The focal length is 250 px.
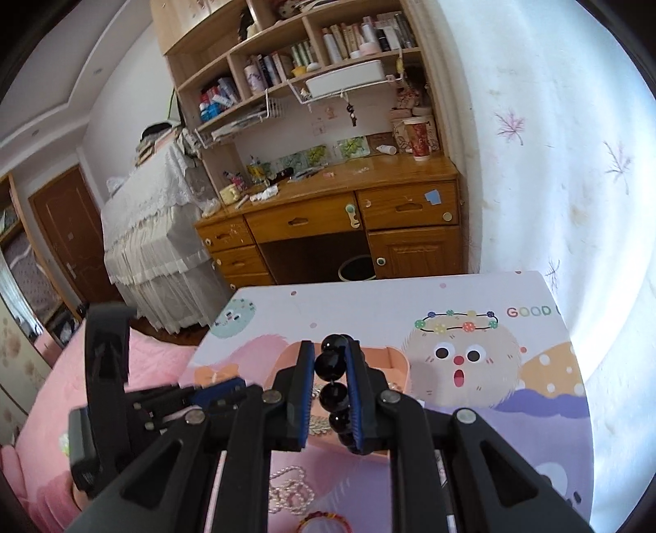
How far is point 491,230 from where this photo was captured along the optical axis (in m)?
0.411

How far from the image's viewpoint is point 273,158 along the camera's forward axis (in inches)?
52.35

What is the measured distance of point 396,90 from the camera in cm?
89.8

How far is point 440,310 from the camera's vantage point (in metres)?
0.365

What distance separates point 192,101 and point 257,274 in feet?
3.490

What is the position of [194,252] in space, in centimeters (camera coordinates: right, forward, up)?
(-73.8, 123.0, 16.2)

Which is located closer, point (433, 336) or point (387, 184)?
point (433, 336)

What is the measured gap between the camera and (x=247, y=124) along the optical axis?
91.3 cm

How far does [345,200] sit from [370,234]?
0.500 ft

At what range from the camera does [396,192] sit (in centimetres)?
74.9

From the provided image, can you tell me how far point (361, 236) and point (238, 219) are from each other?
1.827 feet

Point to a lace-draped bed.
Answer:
[152,230]

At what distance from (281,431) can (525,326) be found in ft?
1.215

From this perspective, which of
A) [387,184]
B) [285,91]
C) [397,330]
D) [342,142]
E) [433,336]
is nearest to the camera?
[433,336]

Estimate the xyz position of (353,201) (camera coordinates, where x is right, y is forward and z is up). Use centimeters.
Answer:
(8.1, 81.8, 27.2)

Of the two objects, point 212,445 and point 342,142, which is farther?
point 342,142

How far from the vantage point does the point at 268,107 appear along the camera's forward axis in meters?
0.872

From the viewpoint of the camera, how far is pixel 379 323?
386 mm
